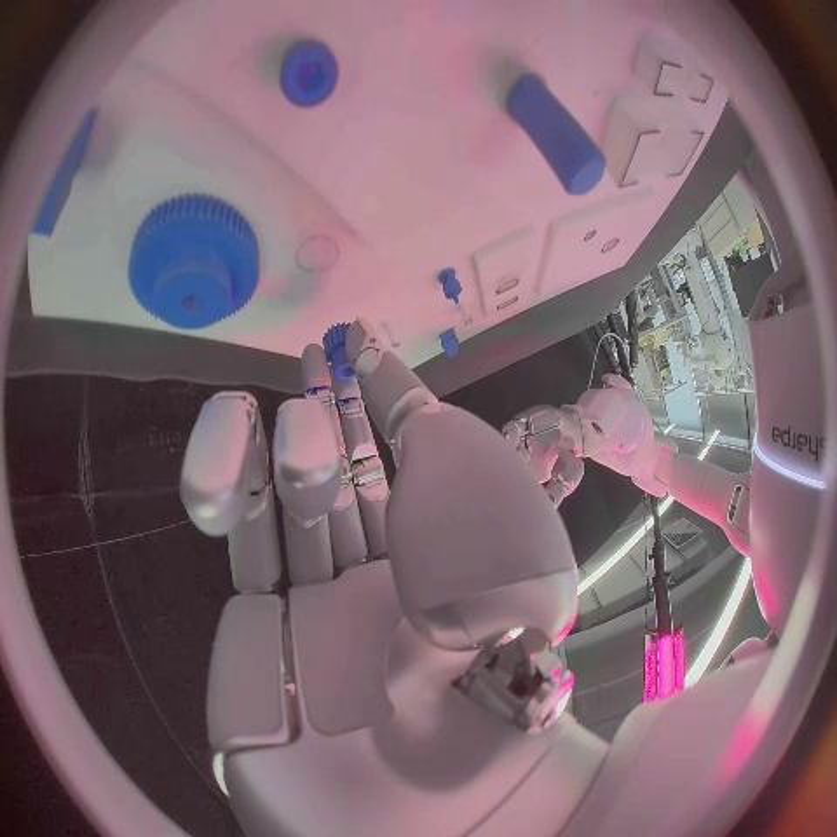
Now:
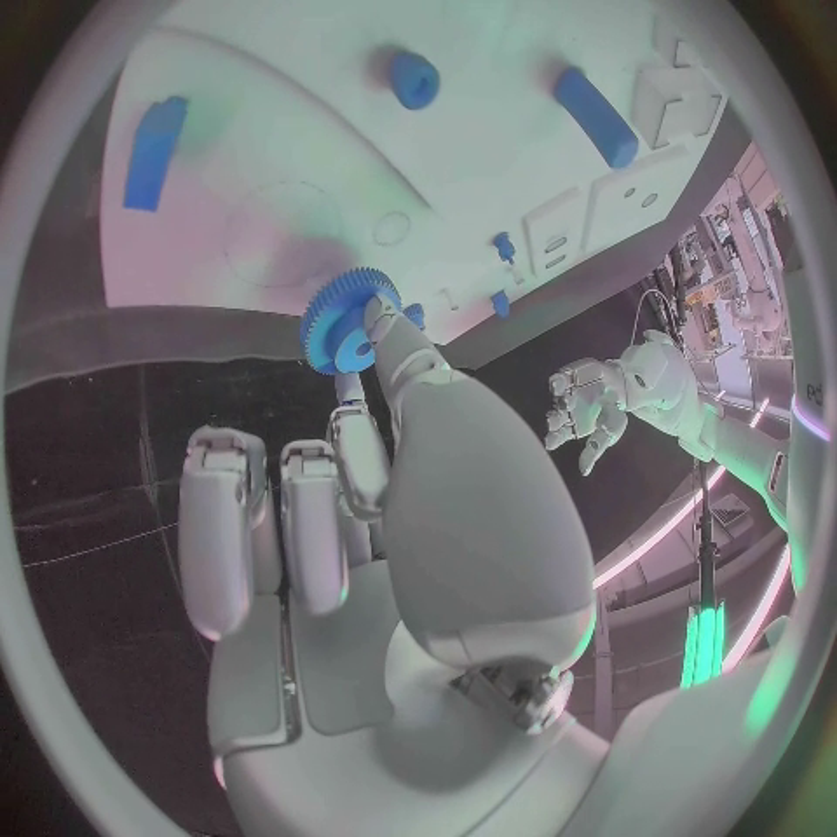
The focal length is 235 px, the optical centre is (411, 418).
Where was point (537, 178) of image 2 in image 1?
[487, 211]
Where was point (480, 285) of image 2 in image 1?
[424, 322]
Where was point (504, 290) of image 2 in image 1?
[453, 329]
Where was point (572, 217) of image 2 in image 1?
[525, 257]
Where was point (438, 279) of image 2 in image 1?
[377, 314]
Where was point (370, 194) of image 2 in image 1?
[290, 214]
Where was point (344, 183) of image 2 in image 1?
[260, 201]
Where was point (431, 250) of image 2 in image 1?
[366, 281]
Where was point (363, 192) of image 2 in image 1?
[282, 212]
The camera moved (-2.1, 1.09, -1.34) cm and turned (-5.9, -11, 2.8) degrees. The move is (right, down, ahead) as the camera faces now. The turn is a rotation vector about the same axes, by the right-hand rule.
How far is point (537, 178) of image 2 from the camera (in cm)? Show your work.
Match in image 1: (487, 211)
Lens distortion: too large to triangulate
Depth ≈ 11.0 cm
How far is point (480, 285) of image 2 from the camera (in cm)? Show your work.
Match in image 1: (424, 322)
Lens distortion: too large to triangulate
Depth ≈ 23.3 cm
